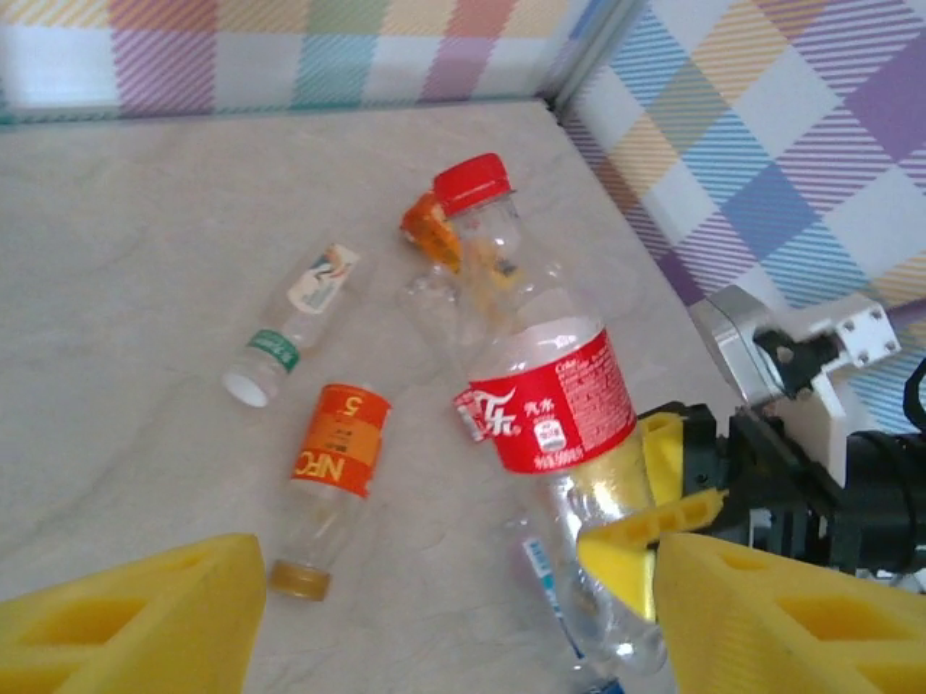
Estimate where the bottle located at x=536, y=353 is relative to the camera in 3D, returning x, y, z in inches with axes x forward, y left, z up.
8.8, -1.3, -0.1
